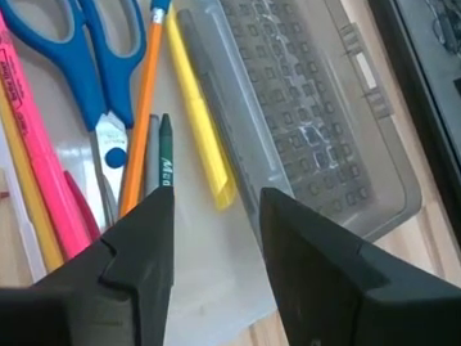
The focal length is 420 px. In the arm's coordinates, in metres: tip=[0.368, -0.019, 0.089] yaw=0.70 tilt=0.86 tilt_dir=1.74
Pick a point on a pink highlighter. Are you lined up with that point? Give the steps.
Pink highlighter: pixel (64, 212)
Going straight down, the gripper lands at: (84, 239)
Offset right in the picture ~ -0.014 m
Offset up in the picture ~ 0.010 m
Picture right, in the arm's axes = (cos(yaw), sin(yaw)) = (cos(0.70), sin(0.70)) = (0.765, 0.644)
Picture up, in the arm's axes = (-sin(yaw), cos(yaw)) = (-0.644, 0.765)
Move = offset right * picture right + offset up * picture up = -0.014 * (0.765, 0.644) + 0.010 * (-0.644, 0.765) = (-0.017, -0.001) m
New position = tip + move = (0.368, -0.019) + (-0.017, -0.001) = (0.351, -0.020) m
Length of the move = sqrt((-0.017)**2 + (-0.001)**2) = 0.017 m
Lined up (within 0.02 m)? 0.017 < 0.02, so yes
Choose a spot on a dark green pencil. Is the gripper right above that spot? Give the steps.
Dark green pencil: pixel (167, 149)
Going straight down, the gripper lands at: (84, 239)
Offset right in the picture ~ 0.038 m
Offset up in the picture ~ 0.049 m
Picture right, in the arm's axes = (cos(yaw), sin(yaw)) = (cos(0.70), sin(0.70)) = (0.765, 0.644)
Picture up, in the arm's axes = (-sin(yaw), cos(yaw)) = (-0.644, 0.765)
Move = offset right * picture right + offset up * picture up = 0.038 * (0.765, 0.644) + 0.049 * (-0.644, 0.765) = (-0.002, 0.062) m
New position = tip + move = (0.368, -0.019) + (-0.002, 0.062) = (0.366, 0.043) m
Length of the move = sqrt((-0.002)**2 + 0.062**2) = 0.062 m
Lined up (within 0.02 m)? 0.062 >= 0.02, so no
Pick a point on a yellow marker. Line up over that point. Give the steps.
Yellow marker: pixel (212, 156)
Going straight down, the gripper lands at: (84, 239)
Offset right in the picture ~ 0.063 m
Offset up in the picture ~ 0.047 m
Picture right, in the arm's axes = (cos(yaw), sin(yaw)) = (cos(0.70), sin(0.70)) = (0.765, 0.644)
Picture up, in the arm's axes = (-sin(yaw), cos(yaw)) = (-0.644, 0.765)
Move = offset right * picture right + offset up * picture up = 0.063 * (0.765, 0.644) + 0.047 * (-0.644, 0.765) = (0.018, 0.077) m
New position = tip + move = (0.368, -0.019) + (0.018, 0.077) = (0.386, 0.058) m
Length of the move = sqrt(0.018**2 + 0.077**2) = 0.079 m
Already lined up (within 0.02 m)? 0.079 >= 0.02, so no
